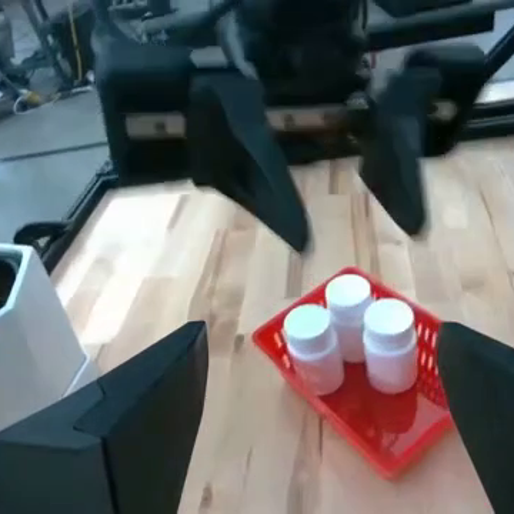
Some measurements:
Suppose the round cap at column 387, row 316 stays put and the gripper edges right from the camera's view. Does the gap between them shrink?
(A) yes
(B) no

A

For a grab at the centre of this view, which way should the robot correct to get the red basket at column 390, row 426, right or left?
(A) right
(B) left

A

